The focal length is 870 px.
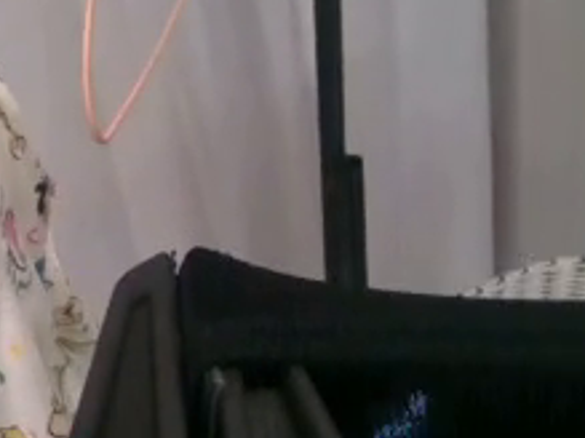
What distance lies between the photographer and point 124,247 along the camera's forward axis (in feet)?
3.39

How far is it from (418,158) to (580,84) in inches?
13.37

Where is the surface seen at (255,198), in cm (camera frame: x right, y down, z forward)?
(-5.0, -2.4, 112.0)

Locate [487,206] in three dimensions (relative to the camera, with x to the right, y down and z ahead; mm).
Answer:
(276, -14, 1366)

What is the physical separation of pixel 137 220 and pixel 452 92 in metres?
0.48

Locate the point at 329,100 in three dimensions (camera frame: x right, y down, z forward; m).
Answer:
(0.026, -0.093, 0.723)

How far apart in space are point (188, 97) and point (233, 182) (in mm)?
130

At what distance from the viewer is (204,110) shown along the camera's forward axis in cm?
103.2

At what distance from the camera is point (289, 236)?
1183 mm

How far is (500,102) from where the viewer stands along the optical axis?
4.409 feet

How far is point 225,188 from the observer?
108.5 cm

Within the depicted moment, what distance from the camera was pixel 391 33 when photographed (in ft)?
3.79

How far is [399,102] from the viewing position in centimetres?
119.7

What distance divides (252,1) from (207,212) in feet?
0.82

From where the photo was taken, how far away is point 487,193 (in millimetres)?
1357

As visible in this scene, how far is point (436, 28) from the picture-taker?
3.933 feet

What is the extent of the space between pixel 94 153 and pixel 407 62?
1.427ft

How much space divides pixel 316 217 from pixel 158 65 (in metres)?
0.33
